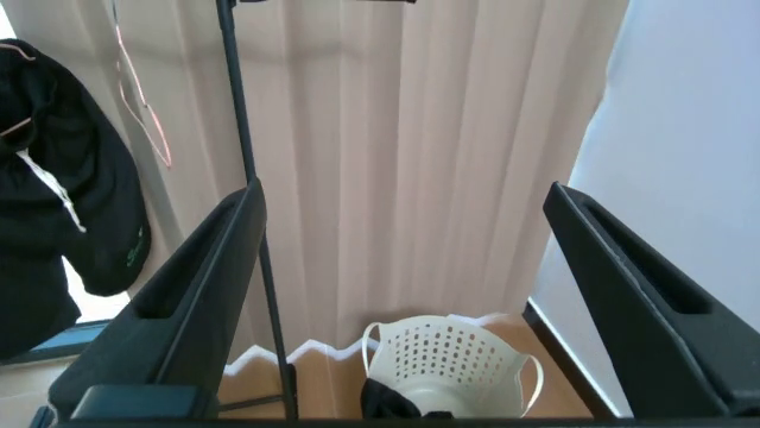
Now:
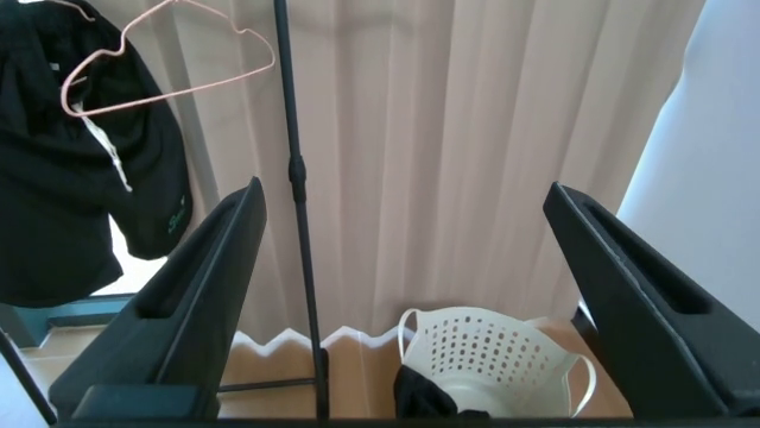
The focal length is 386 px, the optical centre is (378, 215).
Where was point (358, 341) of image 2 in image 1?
[324, 354]
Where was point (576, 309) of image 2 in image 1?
[526, 304]
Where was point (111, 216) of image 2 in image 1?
[64, 258]
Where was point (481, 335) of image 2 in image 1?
[441, 341]
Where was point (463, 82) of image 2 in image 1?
[413, 107]
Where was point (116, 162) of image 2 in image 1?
[68, 204]
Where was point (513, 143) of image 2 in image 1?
[463, 160]
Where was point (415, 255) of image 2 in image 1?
[375, 267]
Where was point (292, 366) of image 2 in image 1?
[259, 384]
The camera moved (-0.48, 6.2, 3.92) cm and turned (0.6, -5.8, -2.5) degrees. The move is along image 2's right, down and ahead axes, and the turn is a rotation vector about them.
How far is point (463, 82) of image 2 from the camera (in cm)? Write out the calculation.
Match in image 1: (413, 107)
Lens distortion: small
Without the rotation = (413, 107) rotated by (-0.6, 5.8, 2.5) degrees = (457, 112)
Disparity in y = 112 − 82 = 30 px
Pixels from centre = 112 − 215 = -103 px
Depth = (focal length × move down − pixels from centre × move ahead) / disparity = (386 × 6.2 − (-103) × 3.92) / 30 = (2393.2 − (-403.76)) / 30 = 2796.96 / 30 = 93.2 cm
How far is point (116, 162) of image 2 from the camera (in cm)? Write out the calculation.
Match in image 1: (68, 204)
Lens distortion: small
Without the rotation = (68, 204) rotated by (-0.6, 5.8, 2.5) degrees = (128, 197)
Disparity in y = 197 − 162 = 35 px
Pixels from centre = 197 − 215 = -18 px
Depth = (focal length × move down − pixels from centre × move ahead) / disparity = (386 × 6.2 − (-18) × 3.92) / 35 = (2393.2 − (-70.56)) / 35 = 2463.76 / 35 = 70.4 cm
